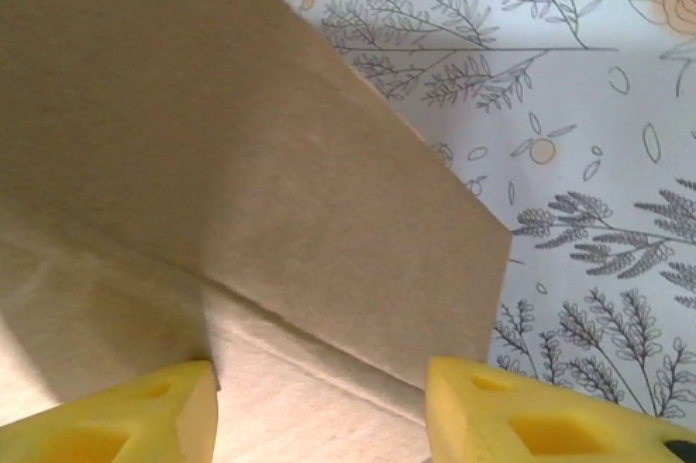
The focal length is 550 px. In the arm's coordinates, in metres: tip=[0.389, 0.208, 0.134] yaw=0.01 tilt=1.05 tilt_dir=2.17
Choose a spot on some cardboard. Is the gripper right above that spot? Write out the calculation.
Cardboard: at (71, 45)
Going straight down, the gripper lands at: (332, 384)
Gap right in the picture ≈ 0.004 m
Gap up in the picture ≈ 0.041 m
Picture right, in the arm's axes = (cos(yaw), sin(yaw)) = (cos(0.01), sin(0.01)) = (1.000, 0.010)
Picture up, in the arm's axes = (-sin(yaw), cos(yaw)) = (-0.010, 1.000)
Move = gap right * picture right + gap up * picture up = 0.004 * (1.000, 0.010) + 0.041 * (-0.010, 1.000) = (0.004, 0.041) m
Goal = tip + move = (0.389, 0.208) + (0.004, 0.041) = (0.393, 0.249) m
Distance to move = sqrt(0.004^2 + 0.041^2) = 0.041 m
Lined up (within 0.02 m)? 0.041 >= 0.02, so no
